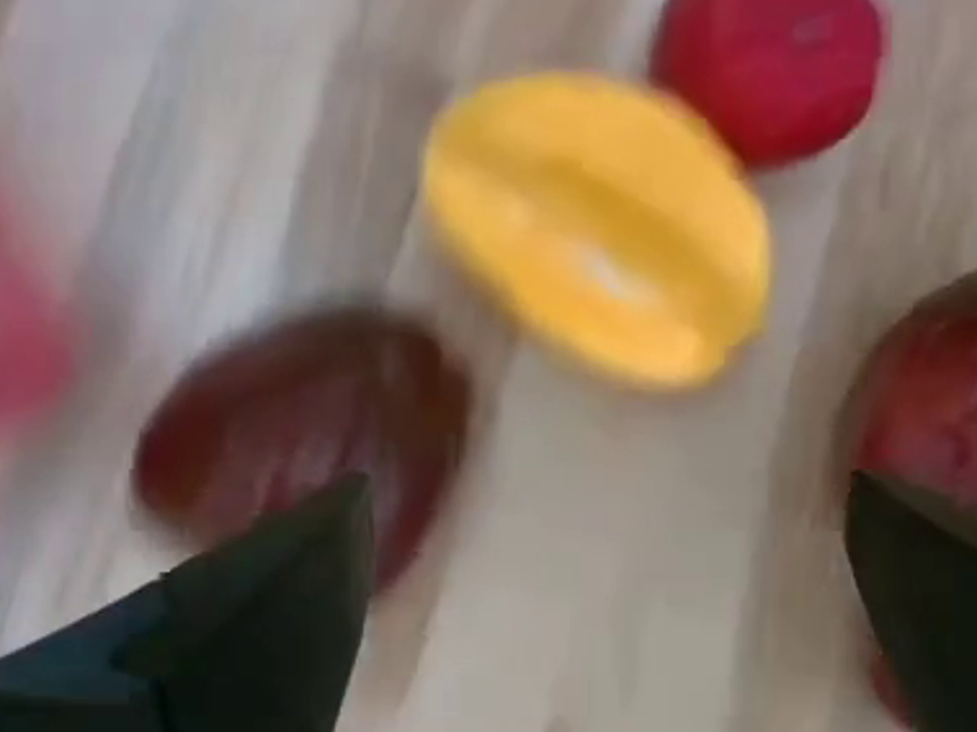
Which side of the dark red fruit @ <331, 395> needs a block so the yellow fruit @ <596, 210> can't slide sideways into it, left or right, from the camera's view?
a. left
b. right
Answer: b.
Would it be wrong to deny that the dark red fruit @ <331, 395> is to the right of the yellow fruit @ <596, 210>, from the camera's perspective?
a. no
b. yes
Answer: a.
